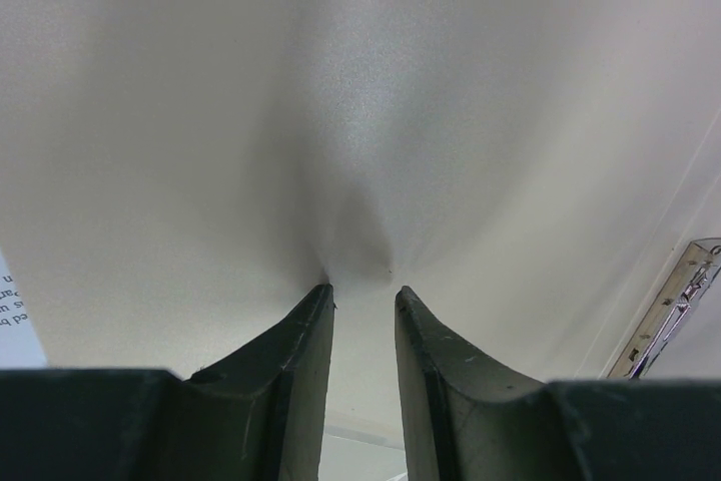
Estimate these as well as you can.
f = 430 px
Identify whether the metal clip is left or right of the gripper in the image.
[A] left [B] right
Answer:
B
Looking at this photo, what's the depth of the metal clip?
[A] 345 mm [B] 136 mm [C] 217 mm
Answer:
C
